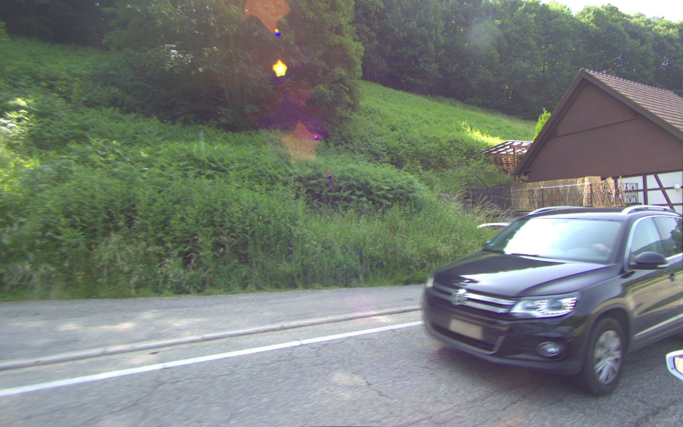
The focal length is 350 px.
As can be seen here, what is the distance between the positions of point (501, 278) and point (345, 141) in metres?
14.2

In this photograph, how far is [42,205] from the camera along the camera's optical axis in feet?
22.6

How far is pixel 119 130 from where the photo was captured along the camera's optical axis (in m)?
13.0

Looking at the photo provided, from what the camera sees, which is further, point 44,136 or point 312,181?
point 44,136

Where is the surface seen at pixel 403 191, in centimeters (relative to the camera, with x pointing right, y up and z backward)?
(193, 75, -1126)

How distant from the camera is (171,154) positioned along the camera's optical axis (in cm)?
1038

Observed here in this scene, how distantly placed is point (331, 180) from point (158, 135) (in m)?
6.45

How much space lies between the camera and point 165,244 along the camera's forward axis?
24.0 feet

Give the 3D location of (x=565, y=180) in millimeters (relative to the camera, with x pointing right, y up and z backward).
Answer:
(9208, 1410, -14571)

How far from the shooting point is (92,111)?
1381 centimetres

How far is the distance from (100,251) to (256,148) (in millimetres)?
6857

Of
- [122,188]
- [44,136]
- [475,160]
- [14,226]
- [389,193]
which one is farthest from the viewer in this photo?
[475,160]

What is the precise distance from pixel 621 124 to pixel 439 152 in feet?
28.9

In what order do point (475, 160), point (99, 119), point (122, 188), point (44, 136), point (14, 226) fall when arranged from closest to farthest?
point (14, 226) → point (122, 188) → point (44, 136) → point (99, 119) → point (475, 160)

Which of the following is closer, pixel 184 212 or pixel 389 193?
pixel 184 212

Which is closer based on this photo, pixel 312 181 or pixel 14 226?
pixel 14 226

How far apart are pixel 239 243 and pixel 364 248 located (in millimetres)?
2899

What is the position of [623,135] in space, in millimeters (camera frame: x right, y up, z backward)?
(12469, 3440, -15617)

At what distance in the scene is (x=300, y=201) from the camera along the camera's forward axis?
8.72 meters

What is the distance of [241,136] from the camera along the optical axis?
1423cm

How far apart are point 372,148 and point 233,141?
7473 mm

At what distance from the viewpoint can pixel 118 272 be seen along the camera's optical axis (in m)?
6.65

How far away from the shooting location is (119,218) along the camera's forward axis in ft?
23.5
